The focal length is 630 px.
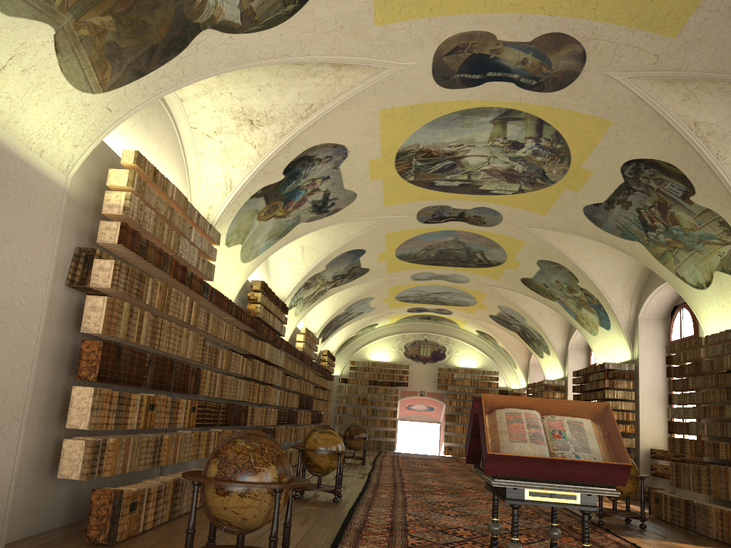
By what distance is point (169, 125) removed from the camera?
10792 mm

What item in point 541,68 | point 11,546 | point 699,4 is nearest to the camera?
point 11,546

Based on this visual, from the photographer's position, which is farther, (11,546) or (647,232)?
(647,232)

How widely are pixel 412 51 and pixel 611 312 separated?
12.4 meters

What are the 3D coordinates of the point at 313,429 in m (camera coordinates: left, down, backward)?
(1.05, 2.90, -12.82)

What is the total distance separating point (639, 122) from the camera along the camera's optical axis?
11.1 m

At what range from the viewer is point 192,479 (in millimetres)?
5919

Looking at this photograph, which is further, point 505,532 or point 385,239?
point 385,239

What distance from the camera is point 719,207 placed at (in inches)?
466

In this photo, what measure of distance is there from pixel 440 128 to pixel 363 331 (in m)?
24.4

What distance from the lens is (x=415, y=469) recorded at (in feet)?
74.1

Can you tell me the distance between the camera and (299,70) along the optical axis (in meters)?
10.1

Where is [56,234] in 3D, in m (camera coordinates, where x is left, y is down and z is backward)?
(3.60, -0.61, -7.36)

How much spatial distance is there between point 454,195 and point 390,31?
7525mm

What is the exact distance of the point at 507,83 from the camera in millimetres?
10937

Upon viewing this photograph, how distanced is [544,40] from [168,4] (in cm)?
558

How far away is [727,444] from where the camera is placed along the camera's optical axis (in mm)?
11681

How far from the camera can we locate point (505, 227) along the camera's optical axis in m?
18.4

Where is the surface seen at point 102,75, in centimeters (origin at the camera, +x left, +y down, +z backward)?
(299, -240, -720)

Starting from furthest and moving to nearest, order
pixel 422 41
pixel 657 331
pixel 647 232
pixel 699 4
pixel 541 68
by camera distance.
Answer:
pixel 657 331
pixel 647 232
pixel 541 68
pixel 422 41
pixel 699 4

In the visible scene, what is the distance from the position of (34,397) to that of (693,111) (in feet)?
34.6

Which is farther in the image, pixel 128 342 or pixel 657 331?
pixel 657 331

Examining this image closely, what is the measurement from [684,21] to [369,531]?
8383 mm
